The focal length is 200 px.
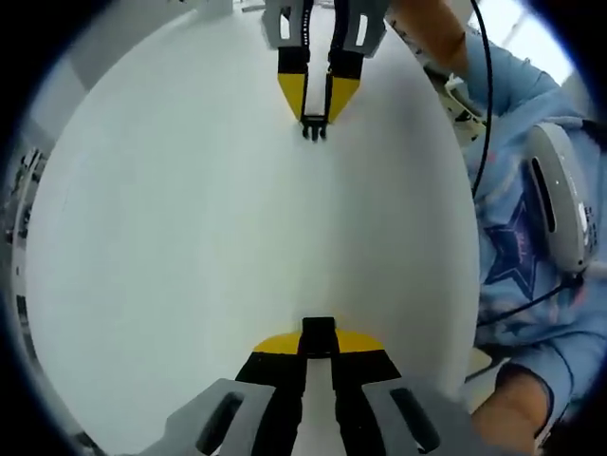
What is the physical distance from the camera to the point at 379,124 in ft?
0.51

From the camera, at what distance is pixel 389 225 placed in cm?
13.4

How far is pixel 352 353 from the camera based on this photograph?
7.4 cm

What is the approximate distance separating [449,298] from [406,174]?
105mm

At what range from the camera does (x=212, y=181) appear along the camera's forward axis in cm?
13.3

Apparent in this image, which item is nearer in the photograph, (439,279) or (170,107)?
(439,279)

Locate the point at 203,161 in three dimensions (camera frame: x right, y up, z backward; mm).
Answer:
(-88, 62, -136)

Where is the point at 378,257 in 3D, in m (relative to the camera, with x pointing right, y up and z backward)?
(0.044, -0.013, -0.129)

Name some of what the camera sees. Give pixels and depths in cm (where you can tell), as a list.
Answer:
- buckle (319, 330): 11.4 cm
- light blue star-print sleeve (517, 247)
- round white table (190, 218): 12.6 cm

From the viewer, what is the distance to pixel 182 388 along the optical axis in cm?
9.7

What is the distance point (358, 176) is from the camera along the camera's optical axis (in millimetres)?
141

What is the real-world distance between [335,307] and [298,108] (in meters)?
0.15

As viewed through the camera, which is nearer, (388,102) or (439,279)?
(439,279)

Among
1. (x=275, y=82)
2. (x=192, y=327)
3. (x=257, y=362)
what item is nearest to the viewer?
(x=257, y=362)

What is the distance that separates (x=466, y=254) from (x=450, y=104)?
1659 mm

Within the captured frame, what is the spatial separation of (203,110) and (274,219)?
0.477ft

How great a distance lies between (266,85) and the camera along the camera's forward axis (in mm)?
160

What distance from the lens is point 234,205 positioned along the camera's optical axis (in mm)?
130
